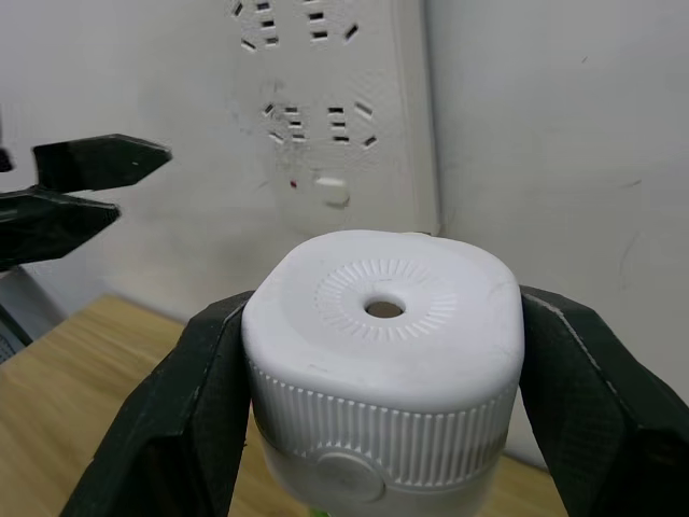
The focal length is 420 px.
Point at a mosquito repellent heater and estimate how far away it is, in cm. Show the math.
Pixel: (383, 338)
Edges: (250, 373), (519, 373)
Apparent span = 519 - 250 = 269 px
Real span ≈ 4.8 cm
Distance from the camera = focal length × real span / apparent span = 420 × 4.8 / 269 = 7.5 cm
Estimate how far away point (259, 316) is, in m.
0.083
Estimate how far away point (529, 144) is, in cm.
16.7
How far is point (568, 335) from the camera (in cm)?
7.3
